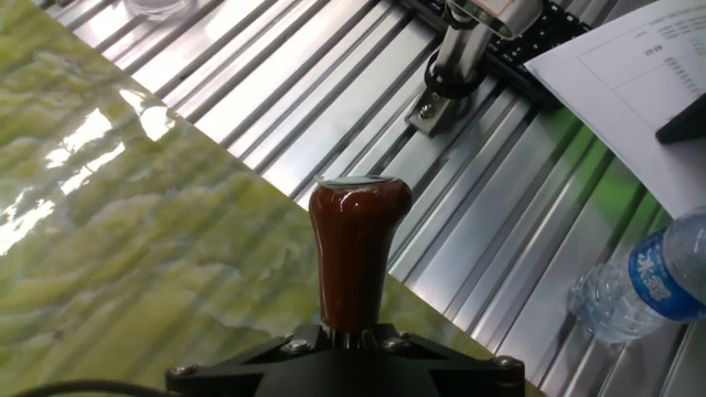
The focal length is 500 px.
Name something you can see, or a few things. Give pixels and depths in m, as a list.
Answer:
- paper sheet (629,66): 0.457 m

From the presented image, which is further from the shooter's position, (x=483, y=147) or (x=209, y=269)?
(x=483, y=147)

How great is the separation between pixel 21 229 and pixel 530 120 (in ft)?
1.476

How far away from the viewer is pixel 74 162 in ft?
1.379

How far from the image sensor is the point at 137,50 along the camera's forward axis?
1.558 feet

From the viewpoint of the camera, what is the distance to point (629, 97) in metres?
0.439

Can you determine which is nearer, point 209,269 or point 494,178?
point 209,269

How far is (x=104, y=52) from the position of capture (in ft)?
1.543

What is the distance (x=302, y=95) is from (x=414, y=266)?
19.1 centimetres

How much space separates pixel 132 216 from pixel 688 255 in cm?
38.9

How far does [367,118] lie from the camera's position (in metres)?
0.466

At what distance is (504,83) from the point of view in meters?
0.497

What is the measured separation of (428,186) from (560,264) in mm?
128

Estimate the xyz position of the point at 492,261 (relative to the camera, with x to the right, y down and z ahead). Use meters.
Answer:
(0.114, 0.057, 0.417)

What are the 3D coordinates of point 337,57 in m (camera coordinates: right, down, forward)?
(-0.019, -0.134, 0.493)

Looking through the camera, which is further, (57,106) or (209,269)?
(57,106)

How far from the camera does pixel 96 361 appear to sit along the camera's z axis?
0.358m

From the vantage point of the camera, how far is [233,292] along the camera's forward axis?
0.386m
